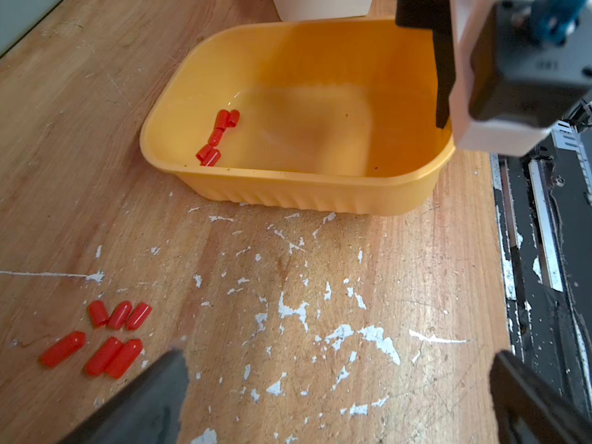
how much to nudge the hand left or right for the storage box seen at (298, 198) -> 2.8 cm left
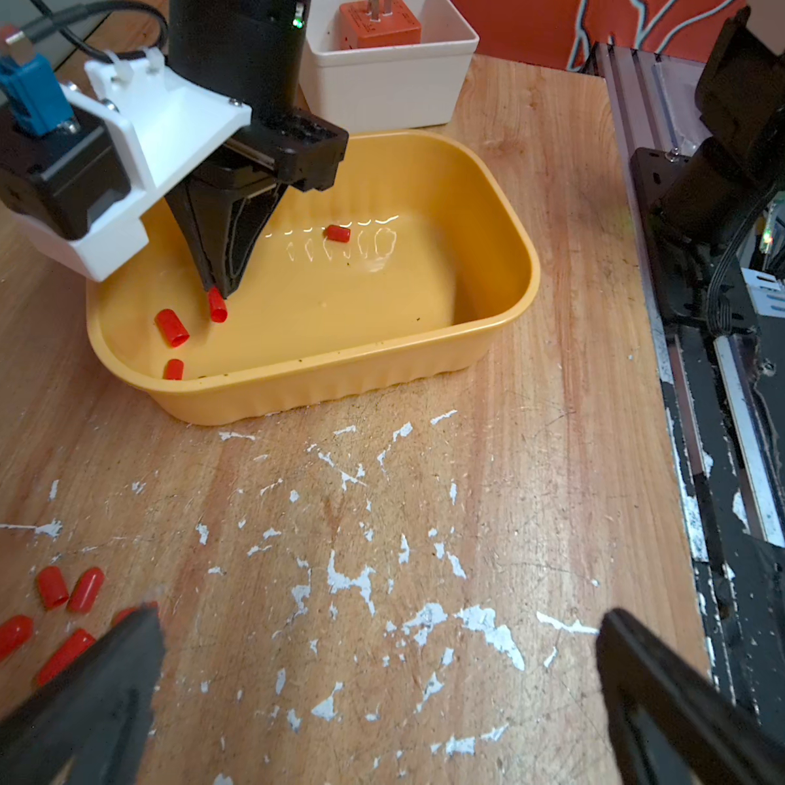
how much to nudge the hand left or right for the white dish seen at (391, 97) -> 1.7 cm right
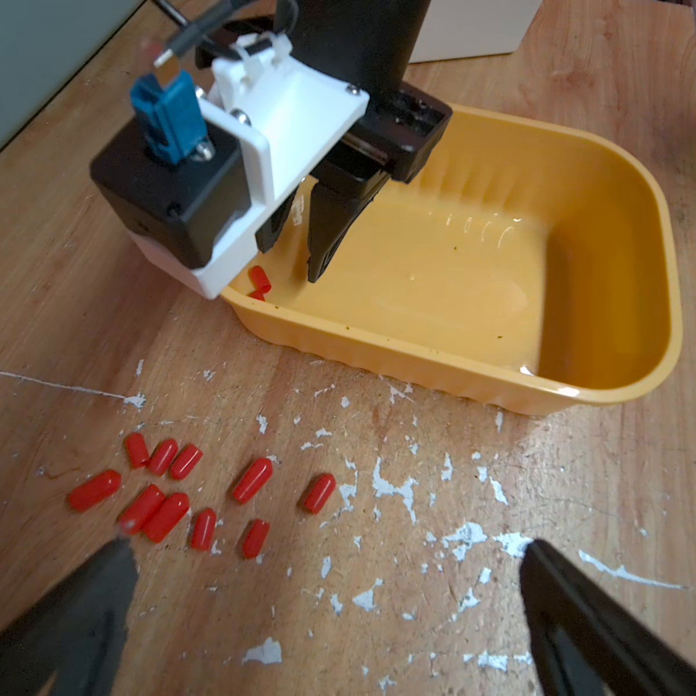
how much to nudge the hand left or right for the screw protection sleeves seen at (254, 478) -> 3.5 cm left
